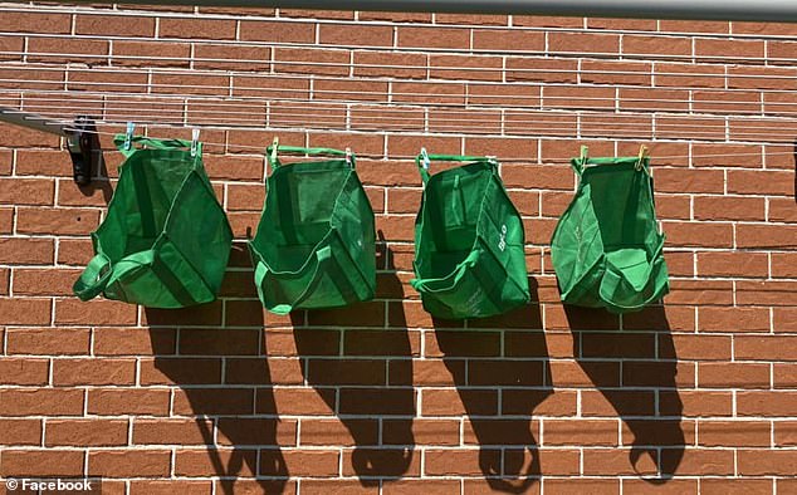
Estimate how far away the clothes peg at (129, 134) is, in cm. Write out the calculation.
Edge pixels: (131, 121), (127, 150)
Physical span ≈ 8.2 cm
Apparent span = sqrt((131 - 127)^2 + (150 - 121)^2) = 29 px
Focal length ≈ 810 px
Distance = focal length * physical span / apparent span = 810 * 8.2 / 29 = 229.0 cm
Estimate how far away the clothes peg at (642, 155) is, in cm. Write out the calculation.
Edge pixels: (644, 145), (641, 168)
Physical span ≈ 7.1 cm
Apparent span = sqrt((644 - 641)^2 + (168 - 145)^2) = 23 px
Distance = focal length * physical span / apparent span = 810 * 7.1 / 23 = 250.0 cm
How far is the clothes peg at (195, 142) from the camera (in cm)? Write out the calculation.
Edge pixels: (195, 128), (195, 156)
Physical span ≈ 8.0 cm
Apparent span = 156 - 128 = 28 px
Distance = focal length * physical span / apparent span = 810 * 8.0 / 28 = 231.4 cm
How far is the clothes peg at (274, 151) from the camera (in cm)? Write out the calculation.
Edge pixels: (275, 136), (274, 163)
Physical span ≈ 7.9 cm
Apparent span = sqrt((275 - 274)^2 + (163 - 136)^2) = 27 px
Distance = focal length * physical span / apparent span = 810 * 7.9 / 27 = 237.0 cm
